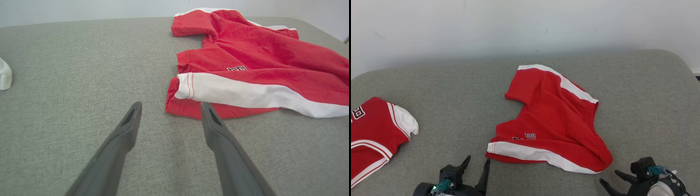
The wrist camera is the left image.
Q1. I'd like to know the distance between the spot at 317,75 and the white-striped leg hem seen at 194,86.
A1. About 17.9 cm, straight-line.

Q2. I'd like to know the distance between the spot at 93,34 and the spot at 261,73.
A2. About 26.9 cm, straight-line.

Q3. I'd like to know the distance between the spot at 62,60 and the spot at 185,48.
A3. About 18.3 cm, straight-line.

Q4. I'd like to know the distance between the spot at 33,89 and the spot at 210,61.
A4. About 21.6 cm, straight-line.

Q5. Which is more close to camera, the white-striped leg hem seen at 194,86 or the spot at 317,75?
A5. The white-striped leg hem seen at 194,86 is closer to the camera.

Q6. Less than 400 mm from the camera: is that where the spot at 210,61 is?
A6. Yep

